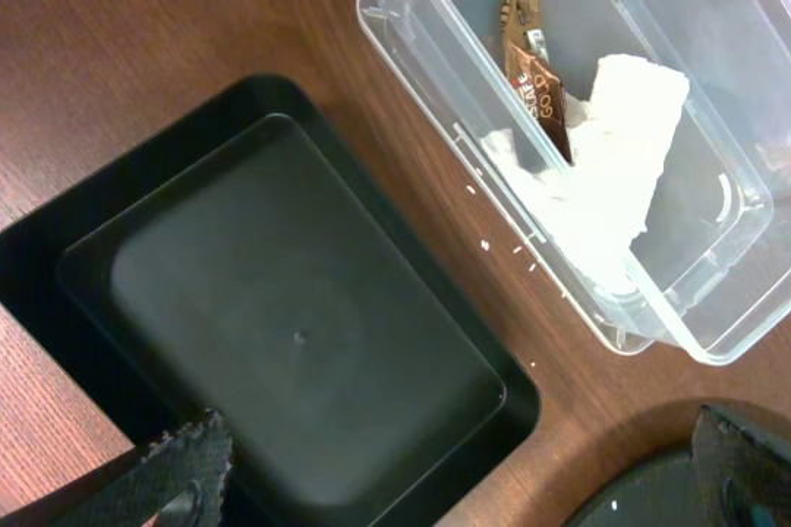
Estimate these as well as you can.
Prompt: How far must the arm move sideways so the gripper is aligned with the brown-gold wrapper at pixel (536,88)?
Response: 4.6cm to the right.

Prompt: what in-plane offset gets the end effector aligned with the white napkin at pixel (618,132) in the wrist cam view
Response: 10.7cm to the right / 0.9cm up.

Prompt: What left-right shift would put the TCP in line with the shallow black bin at pixel (289,322)?
Response: 11.3cm to the left.

Prompt: How far is the shallow black bin at pixel (289,322) beyond where the jaws currently end, along the gripper axis?
Response: 18.7cm.

Prompt: Would the white napkin at pixel (618,132) remain out ahead of the end effector after it moves 17cm forward? (yes/no)
Response: Yes.

Prompt: How far does the hand have to reach forward to get level with the brown-gold wrapper at pixel (536,88)?
Response: 25.4cm.

